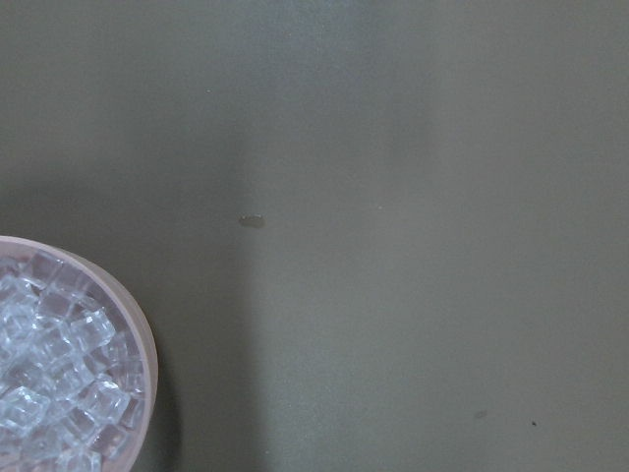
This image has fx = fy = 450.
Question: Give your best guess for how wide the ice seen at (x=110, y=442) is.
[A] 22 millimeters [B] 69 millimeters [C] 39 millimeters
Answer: A

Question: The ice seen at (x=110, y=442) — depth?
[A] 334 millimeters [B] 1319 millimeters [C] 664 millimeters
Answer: A

